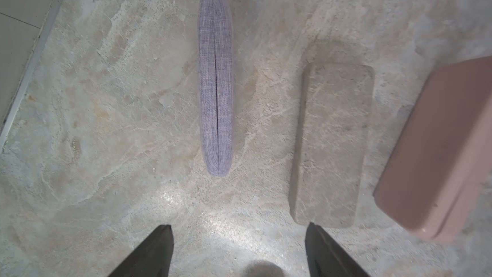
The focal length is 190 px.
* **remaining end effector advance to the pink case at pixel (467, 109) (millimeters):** 90
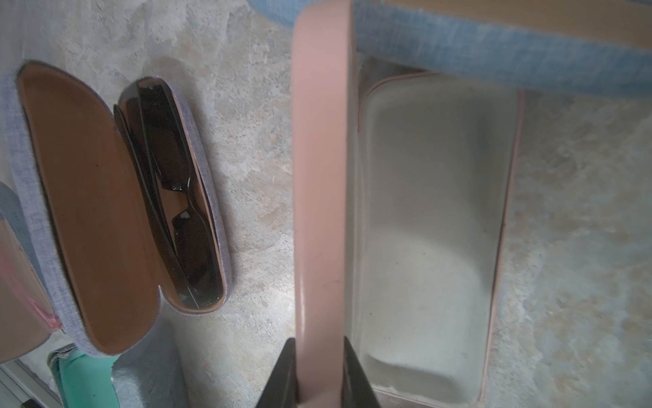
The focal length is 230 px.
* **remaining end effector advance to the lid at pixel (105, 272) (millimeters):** 44
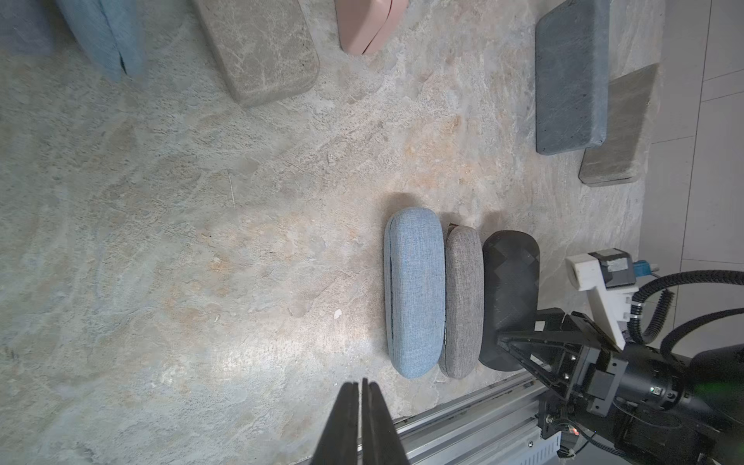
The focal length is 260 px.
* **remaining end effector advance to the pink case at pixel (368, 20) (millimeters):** 170
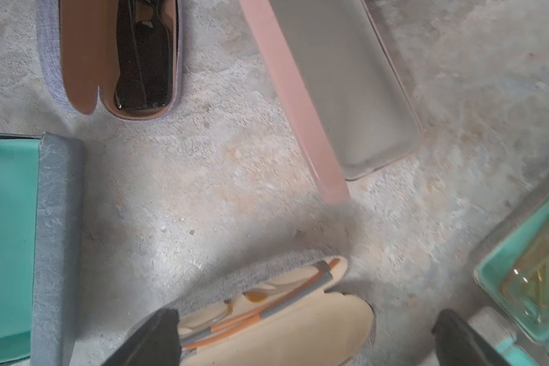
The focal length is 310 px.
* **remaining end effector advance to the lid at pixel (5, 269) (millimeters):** 105
